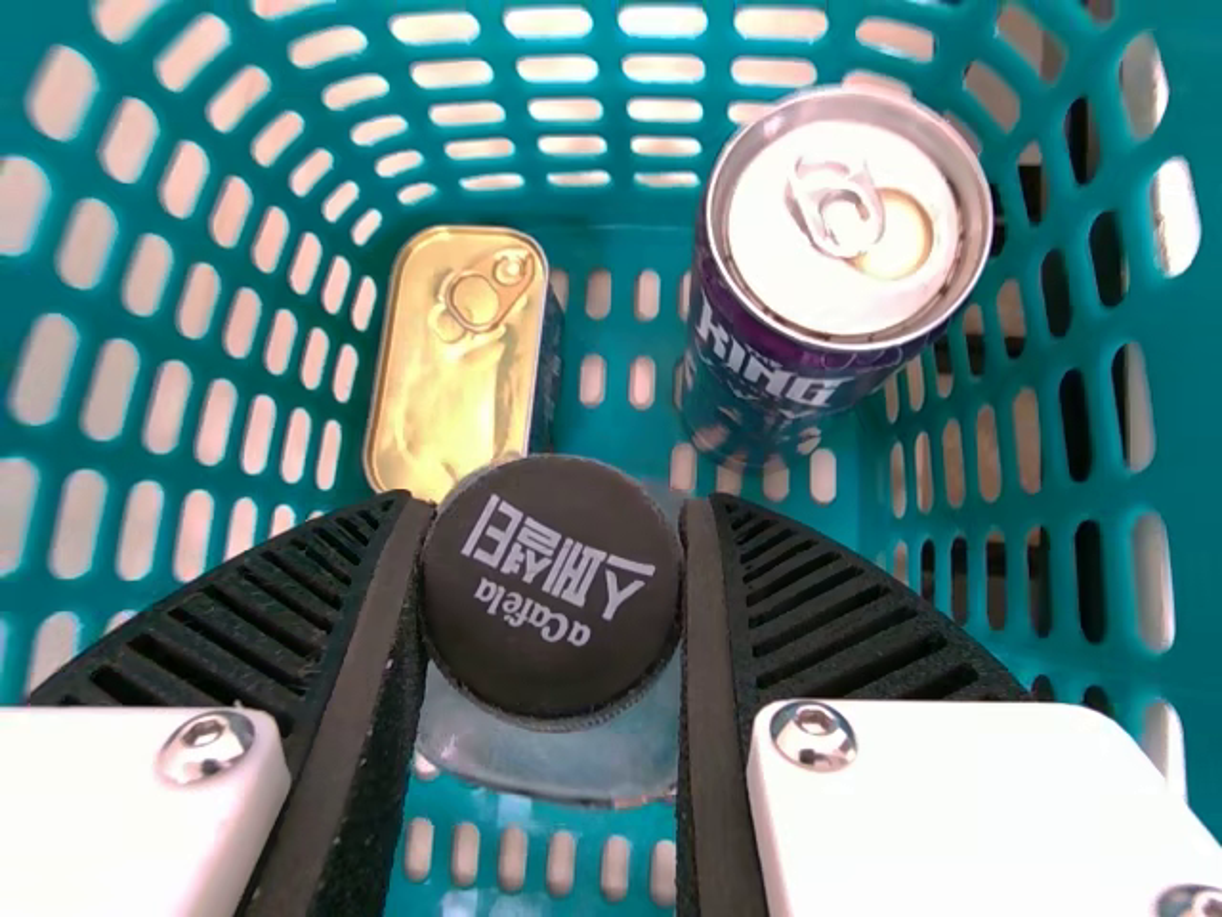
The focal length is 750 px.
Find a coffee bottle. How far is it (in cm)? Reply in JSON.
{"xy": [550, 610], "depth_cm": 10.4}
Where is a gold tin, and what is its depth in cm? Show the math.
Pixel: (455, 342)
Opposite edges: (380, 352), (535, 374)
Apparent size = √((535 − 380)² + (374 − 352)²) = 157 px
True size ≈ 5.5 cm
Distance = focal length × true size ÷ apparent size = 750 × 5.5 ÷ 157 = 26.3 cm
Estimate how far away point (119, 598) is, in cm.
18.8
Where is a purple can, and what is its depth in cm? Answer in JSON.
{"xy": [839, 247], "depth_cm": 14.4}
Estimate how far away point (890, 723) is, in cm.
6.9
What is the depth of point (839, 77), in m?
0.223
